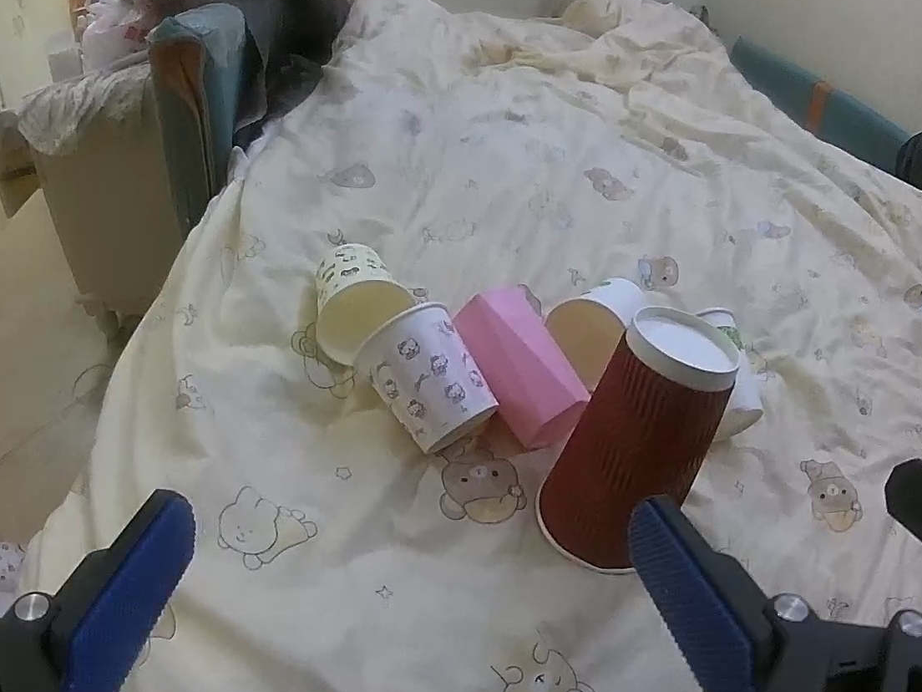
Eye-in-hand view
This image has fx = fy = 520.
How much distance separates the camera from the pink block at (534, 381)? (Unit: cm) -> 30.8
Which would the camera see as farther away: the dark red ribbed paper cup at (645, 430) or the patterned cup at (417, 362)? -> patterned cup
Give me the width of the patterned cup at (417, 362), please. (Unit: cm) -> 5.7
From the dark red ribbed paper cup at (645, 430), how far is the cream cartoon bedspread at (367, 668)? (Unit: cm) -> 16.3
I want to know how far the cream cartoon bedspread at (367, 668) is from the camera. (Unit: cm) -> 18.8
